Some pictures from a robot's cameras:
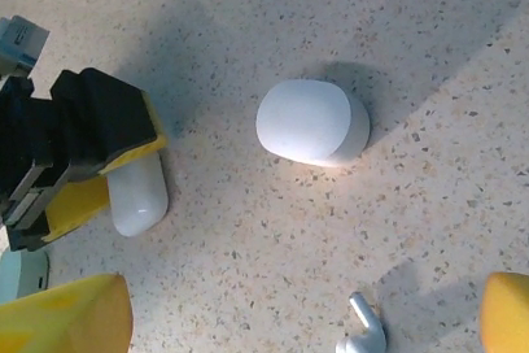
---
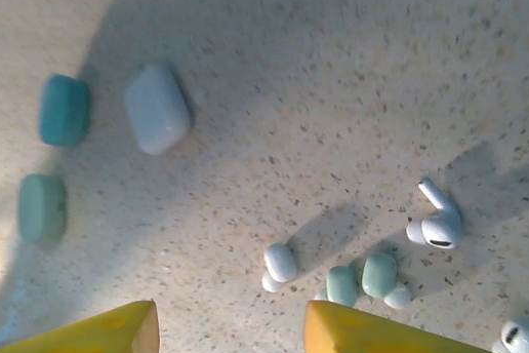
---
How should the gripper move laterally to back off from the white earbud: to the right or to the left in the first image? left
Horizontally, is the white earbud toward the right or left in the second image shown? right
